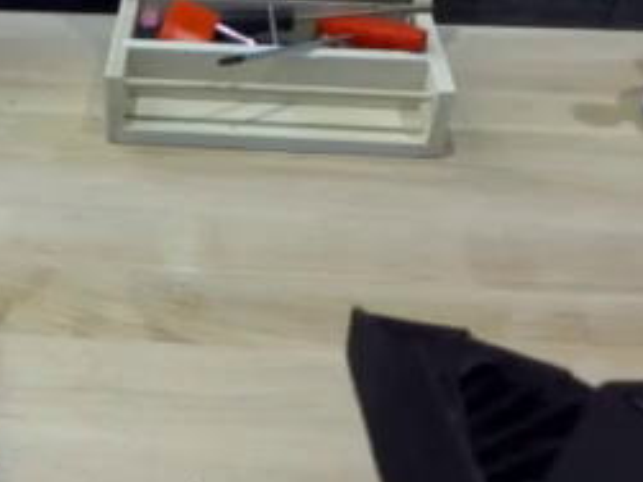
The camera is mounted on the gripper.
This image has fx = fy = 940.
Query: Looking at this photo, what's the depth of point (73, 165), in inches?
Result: Approximately 19.2 inches
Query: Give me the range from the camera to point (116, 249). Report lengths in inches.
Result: Approximately 17.2 inches
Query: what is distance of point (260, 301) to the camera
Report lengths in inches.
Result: Approximately 16.6 inches
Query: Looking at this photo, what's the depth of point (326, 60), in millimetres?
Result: Approximately 523 millimetres
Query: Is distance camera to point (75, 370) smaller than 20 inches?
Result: Yes
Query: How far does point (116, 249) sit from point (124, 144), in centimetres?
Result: Approximately 9.0 centimetres
